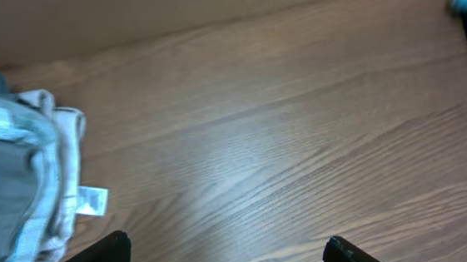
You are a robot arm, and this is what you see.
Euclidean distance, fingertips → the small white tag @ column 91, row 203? around 13.1in
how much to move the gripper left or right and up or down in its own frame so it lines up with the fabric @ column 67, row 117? left: 8.6in, then down: 1.9in
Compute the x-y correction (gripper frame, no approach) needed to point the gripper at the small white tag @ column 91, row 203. left: 7.4in, then down: 6.1in
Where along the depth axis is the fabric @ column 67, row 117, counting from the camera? around 14.3in
